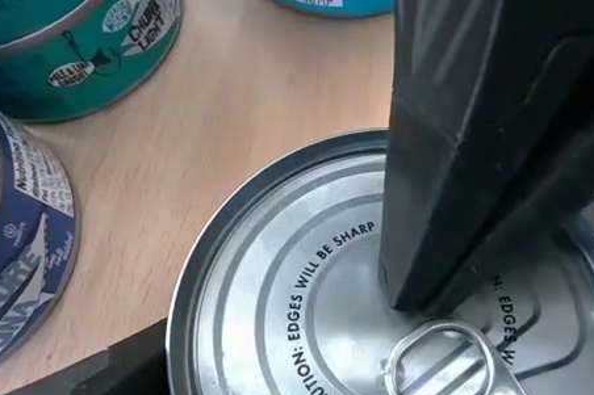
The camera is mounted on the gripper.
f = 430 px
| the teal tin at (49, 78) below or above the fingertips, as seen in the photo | above |
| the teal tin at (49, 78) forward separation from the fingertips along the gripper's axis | 41 mm |
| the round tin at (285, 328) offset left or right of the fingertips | left: 22 mm |
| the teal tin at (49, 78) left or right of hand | left |
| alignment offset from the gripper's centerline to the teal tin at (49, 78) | left: 103 mm; up: 58 mm |
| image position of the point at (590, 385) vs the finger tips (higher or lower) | lower |
